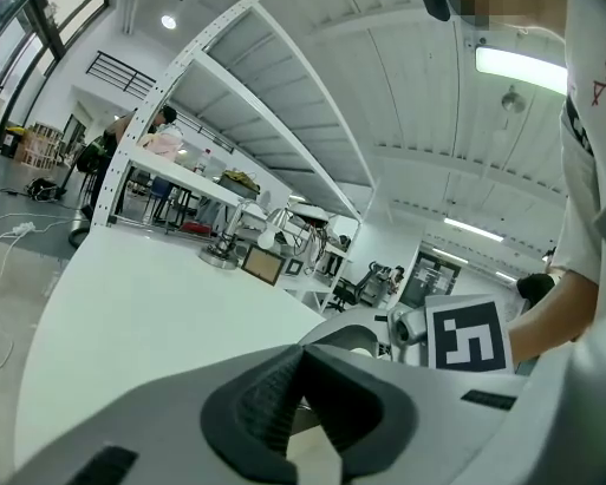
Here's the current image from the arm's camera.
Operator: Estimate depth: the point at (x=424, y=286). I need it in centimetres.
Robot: 425.8 centimetres
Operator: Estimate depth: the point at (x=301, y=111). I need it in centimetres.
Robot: 114.9 centimetres
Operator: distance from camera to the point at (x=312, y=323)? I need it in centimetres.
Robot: 45.0 centimetres
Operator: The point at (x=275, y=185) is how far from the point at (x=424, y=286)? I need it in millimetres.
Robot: 4667 millimetres
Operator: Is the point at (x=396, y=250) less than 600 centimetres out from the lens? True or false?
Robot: true
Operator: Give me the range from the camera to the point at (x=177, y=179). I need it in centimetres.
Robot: 53.7 centimetres
